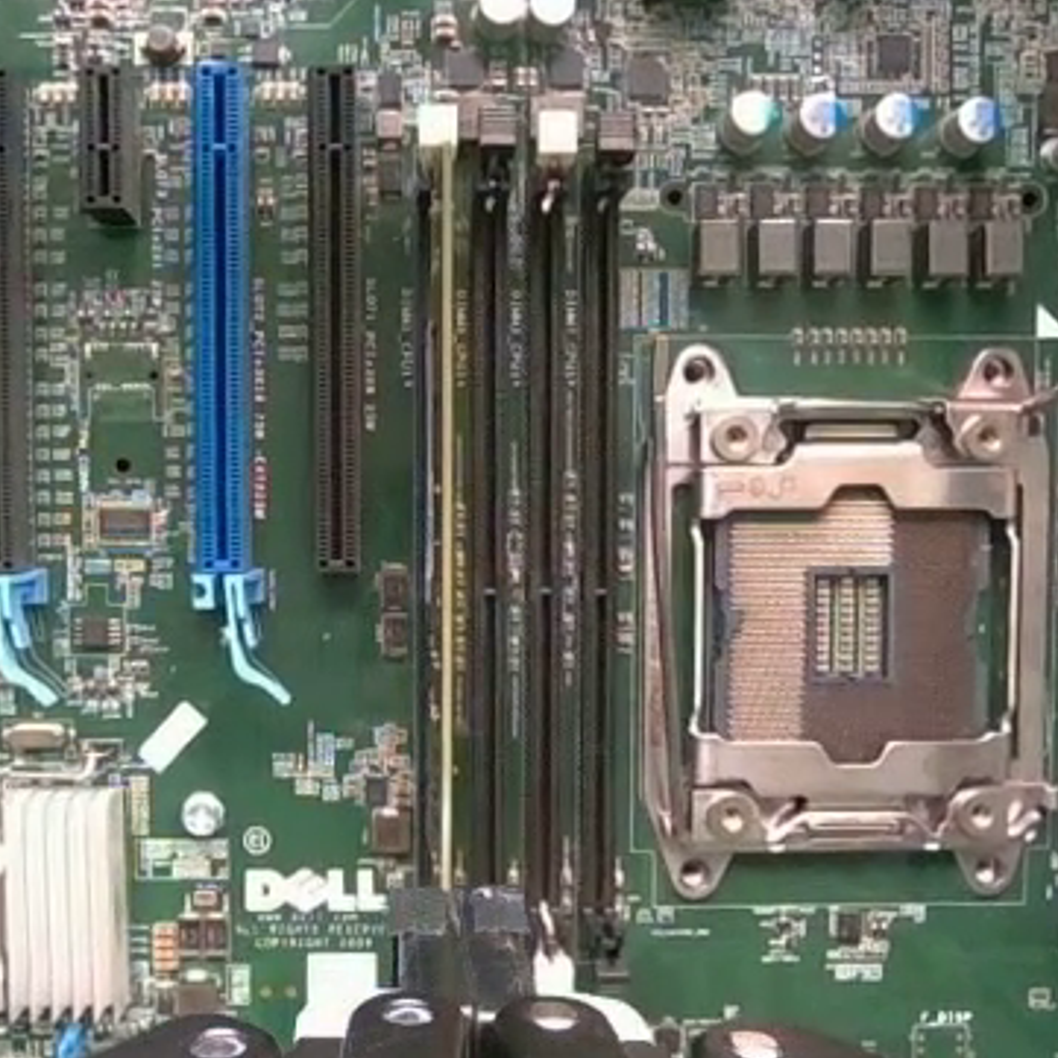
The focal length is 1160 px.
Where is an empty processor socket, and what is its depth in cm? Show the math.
Pixel: (857, 619)
Opposite edges: (849, 402), (849, 851)
Apparent size = 851 - 402 = 449 px
Real size ≈ 8.4 cm
Depth = focal length * real size / apparent size = 1160 * 8.4 / 449 = 21.7 cm
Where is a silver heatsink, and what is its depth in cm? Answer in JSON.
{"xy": [1, 901], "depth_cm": 21.4}
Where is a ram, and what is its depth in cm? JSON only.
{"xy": [446, 526], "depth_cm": 21.5}
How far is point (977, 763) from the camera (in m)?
0.217
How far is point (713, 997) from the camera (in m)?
0.223
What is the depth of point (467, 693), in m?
0.218
